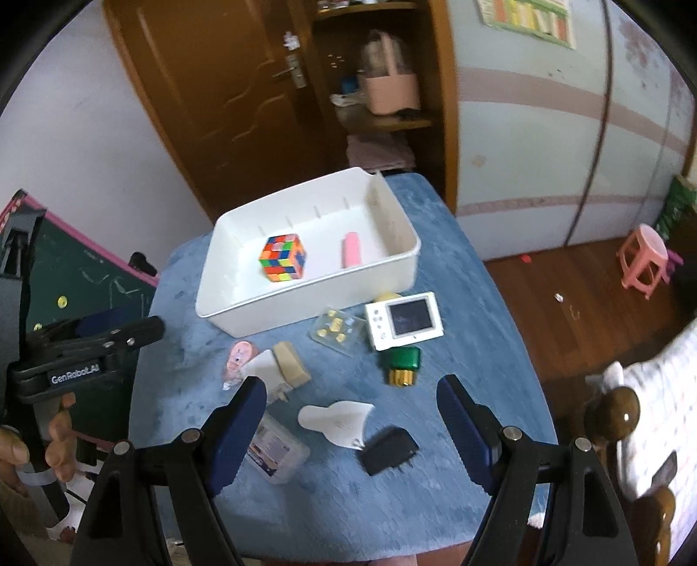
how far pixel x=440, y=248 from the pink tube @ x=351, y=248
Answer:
14.1 cm
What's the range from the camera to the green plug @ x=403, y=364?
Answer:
28.5 cm
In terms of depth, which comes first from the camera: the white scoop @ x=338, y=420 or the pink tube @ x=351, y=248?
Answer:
the white scoop
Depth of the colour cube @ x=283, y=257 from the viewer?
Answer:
38.7 cm
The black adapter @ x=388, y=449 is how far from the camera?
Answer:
24.8 cm
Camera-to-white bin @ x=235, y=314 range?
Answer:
33.1 cm
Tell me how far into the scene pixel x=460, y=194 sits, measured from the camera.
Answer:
85.4 cm
